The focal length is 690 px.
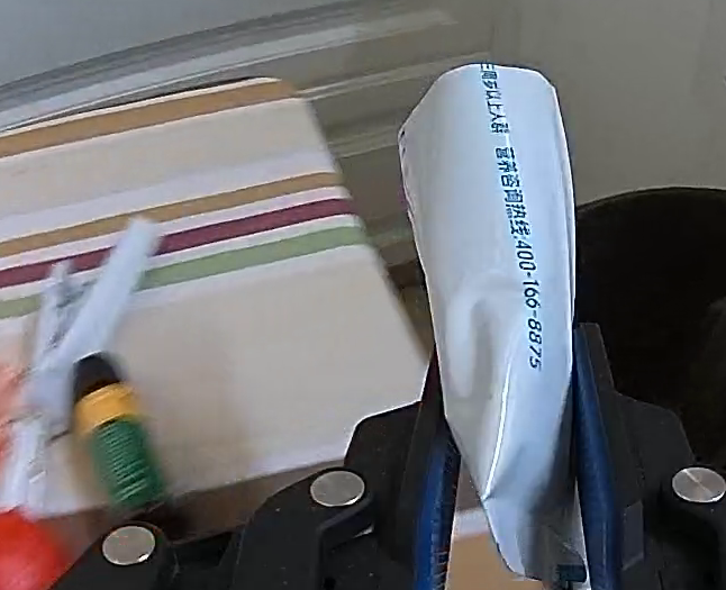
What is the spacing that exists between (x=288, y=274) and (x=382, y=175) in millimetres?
617

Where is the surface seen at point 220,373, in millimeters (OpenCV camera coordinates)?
(-51, 29, 243)

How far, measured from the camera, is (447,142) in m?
0.124

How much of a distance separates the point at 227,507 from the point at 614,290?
0.297m

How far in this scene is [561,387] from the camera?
4.02 inches

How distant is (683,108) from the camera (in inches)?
21.28

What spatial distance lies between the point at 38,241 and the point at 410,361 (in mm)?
185

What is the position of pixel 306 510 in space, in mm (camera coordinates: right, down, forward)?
(-8, 26, 81)

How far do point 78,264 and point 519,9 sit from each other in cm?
64.4

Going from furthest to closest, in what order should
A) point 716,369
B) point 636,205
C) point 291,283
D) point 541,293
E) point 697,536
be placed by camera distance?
1. point 716,369
2. point 636,205
3. point 291,283
4. point 541,293
5. point 697,536

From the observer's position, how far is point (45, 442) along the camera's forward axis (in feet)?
0.721

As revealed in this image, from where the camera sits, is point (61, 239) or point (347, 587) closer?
point (347, 587)

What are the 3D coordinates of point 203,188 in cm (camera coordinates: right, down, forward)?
(-7.6, -4.7, 31.6)

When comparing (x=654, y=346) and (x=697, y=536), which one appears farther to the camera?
(x=654, y=346)

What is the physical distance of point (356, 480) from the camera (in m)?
0.087

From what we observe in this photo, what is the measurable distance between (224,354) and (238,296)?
0.095 ft

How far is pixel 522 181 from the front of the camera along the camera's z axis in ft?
0.386

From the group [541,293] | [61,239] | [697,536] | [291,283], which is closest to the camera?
[697,536]

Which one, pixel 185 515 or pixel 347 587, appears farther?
pixel 185 515

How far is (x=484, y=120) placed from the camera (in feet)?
0.402

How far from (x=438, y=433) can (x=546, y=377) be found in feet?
0.063

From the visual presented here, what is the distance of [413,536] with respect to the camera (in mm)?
79

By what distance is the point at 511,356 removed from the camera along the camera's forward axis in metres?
0.102
